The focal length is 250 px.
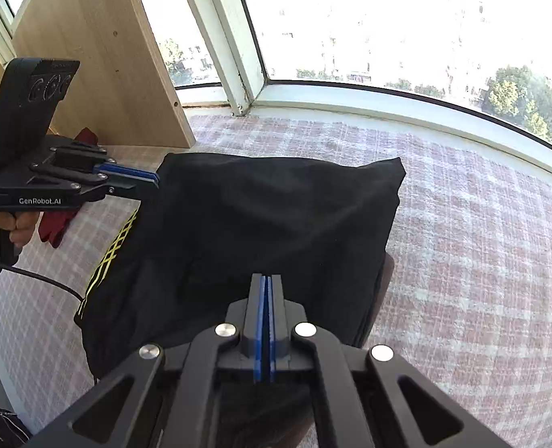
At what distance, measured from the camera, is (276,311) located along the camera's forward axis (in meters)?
0.087

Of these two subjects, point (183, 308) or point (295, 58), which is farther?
point (295, 58)

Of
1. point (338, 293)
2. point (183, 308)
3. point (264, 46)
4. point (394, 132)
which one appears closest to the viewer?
point (338, 293)

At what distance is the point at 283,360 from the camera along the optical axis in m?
0.067

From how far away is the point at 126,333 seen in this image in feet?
0.504

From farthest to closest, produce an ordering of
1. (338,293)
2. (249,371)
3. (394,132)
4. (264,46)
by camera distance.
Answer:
(264,46), (394,132), (338,293), (249,371)

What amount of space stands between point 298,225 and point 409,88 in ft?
0.857

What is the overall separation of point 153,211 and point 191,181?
4.3cm

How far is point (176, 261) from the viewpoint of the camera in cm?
17.7

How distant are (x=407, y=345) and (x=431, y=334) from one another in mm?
22

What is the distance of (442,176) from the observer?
0.205m

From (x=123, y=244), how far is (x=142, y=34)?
225mm

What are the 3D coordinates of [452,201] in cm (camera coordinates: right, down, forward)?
(16.7, -2.0, 19.2)

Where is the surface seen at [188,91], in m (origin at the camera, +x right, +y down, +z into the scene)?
(-0.142, -0.218, 0.351)

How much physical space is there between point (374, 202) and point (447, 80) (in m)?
0.233

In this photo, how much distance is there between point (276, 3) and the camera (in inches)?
8.51

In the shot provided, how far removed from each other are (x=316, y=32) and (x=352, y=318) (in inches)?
12.39

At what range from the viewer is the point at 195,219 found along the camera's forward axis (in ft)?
0.603

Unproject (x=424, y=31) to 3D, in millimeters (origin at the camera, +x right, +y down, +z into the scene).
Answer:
(171, -215, 179)

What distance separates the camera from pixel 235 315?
0.283 ft

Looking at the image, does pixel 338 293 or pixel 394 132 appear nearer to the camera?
pixel 338 293

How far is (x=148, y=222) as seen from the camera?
0.628ft

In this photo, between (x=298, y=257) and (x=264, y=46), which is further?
(x=264, y=46)
